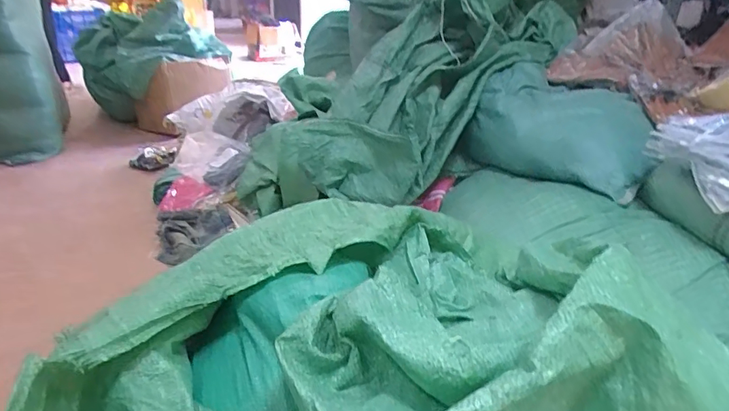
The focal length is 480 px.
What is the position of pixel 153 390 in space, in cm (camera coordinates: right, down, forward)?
(-22.3, 19.5, 51.2)

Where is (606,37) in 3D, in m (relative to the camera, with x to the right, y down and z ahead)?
(0.686, -0.475, 1.373)

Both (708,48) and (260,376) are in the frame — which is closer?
(260,376)

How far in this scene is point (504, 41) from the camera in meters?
1.385

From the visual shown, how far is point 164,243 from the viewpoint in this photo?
4.794 feet

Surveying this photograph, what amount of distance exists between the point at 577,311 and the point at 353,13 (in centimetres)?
177.2

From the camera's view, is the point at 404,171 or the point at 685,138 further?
the point at 404,171

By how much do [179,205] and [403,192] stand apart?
2.881ft

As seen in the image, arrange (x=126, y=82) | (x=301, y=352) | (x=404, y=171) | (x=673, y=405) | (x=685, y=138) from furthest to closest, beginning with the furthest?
(x=126, y=82), (x=404, y=171), (x=685, y=138), (x=301, y=352), (x=673, y=405)

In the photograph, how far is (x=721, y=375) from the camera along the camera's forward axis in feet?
1.376

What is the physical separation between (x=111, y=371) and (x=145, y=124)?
94.38 inches

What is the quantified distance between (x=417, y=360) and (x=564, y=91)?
111.3cm

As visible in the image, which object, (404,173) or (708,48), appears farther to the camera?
(708,48)

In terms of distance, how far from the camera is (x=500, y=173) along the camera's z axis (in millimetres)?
1234

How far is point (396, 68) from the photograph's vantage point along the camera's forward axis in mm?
1385

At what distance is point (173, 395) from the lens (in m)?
0.516

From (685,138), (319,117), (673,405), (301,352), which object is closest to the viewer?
(673,405)

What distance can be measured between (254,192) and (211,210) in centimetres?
15.7

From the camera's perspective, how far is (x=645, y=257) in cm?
83.5

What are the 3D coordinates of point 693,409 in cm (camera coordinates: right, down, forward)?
(24.9, 15.4, 36.7)

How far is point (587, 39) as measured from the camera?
146.1 centimetres

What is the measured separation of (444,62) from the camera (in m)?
1.385

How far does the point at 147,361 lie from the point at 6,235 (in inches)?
54.62
